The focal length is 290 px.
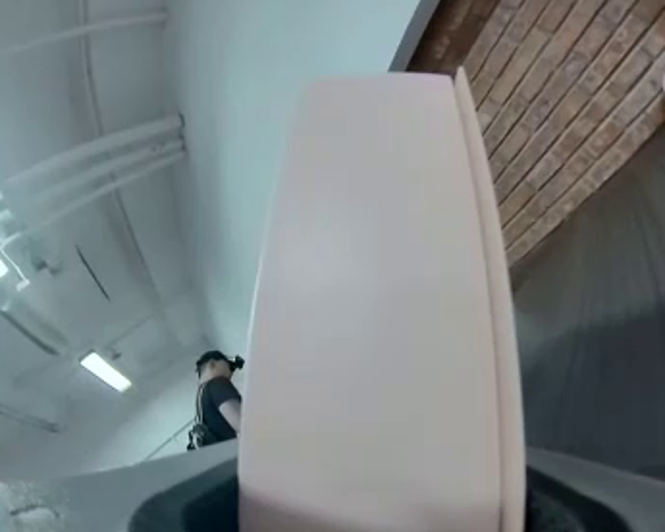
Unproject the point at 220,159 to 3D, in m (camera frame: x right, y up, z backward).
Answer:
(-0.686, 0.649, -1.723)

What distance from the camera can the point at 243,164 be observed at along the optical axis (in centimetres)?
157.5

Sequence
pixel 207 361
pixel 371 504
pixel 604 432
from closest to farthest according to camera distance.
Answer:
pixel 371 504
pixel 604 432
pixel 207 361

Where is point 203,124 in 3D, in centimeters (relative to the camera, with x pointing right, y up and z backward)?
(-80.8, 87.1, -169.3)

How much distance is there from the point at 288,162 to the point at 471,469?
112 millimetres

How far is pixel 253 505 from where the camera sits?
0.204ft

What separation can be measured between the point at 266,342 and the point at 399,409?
40 mm

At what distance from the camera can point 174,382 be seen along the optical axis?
4.382 metres

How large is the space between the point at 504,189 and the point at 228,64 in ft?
4.506

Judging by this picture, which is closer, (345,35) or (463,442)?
(463,442)

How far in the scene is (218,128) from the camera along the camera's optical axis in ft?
5.218

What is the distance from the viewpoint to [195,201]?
2.312 metres

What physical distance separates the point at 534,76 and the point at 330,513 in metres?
0.982

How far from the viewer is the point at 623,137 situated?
510mm

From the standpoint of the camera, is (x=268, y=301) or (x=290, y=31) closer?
(x=268, y=301)

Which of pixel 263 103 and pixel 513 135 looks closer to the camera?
pixel 513 135

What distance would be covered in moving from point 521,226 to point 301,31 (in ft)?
3.393

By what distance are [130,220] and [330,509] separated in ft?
10.043

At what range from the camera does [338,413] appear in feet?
0.227

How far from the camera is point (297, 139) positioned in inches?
4.26

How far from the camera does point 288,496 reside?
62 millimetres

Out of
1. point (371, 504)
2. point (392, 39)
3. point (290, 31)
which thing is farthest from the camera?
point (290, 31)

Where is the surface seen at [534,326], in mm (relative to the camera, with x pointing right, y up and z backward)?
(349, -103, -424)
